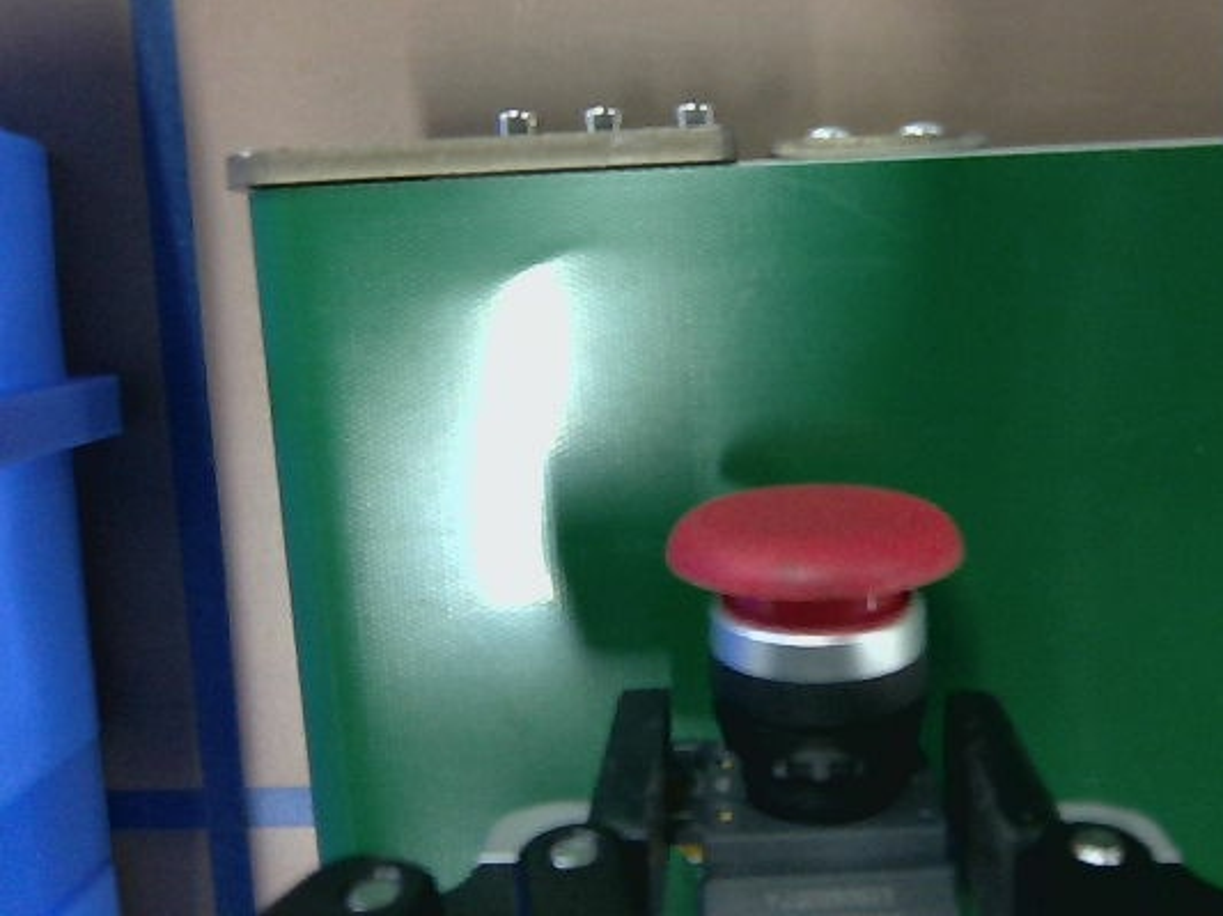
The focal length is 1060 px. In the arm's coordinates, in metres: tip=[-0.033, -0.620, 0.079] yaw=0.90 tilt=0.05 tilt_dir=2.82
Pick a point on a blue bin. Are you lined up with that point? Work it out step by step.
Blue bin: at (53, 800)
Where the gripper would land: (822, 751)
Error right in the image ≈ -0.166 m
Error up in the image ≈ -0.039 m
Image right, in the arm's axes = (cos(yaw), sin(yaw)) = (cos(0.90), sin(0.90)) = (0.622, 0.783)
Image up, in the arm's axes = (-sin(yaw), cos(yaw)) = (-0.783, 0.622)
Move = error right × image right + error up × image up = -0.166 × (0.622, 0.783) + (-0.039) × (-0.783, 0.622) = (-0.073, -0.154) m
New position = tip + move = (-0.033, -0.620) + (-0.073, -0.154) = (-0.106, -0.774) m
Distance to move = √((-0.073)² + (-0.154)²) = 0.170 m
Lined up (within 0.02 m)? 0.170 ≥ 0.02, so no
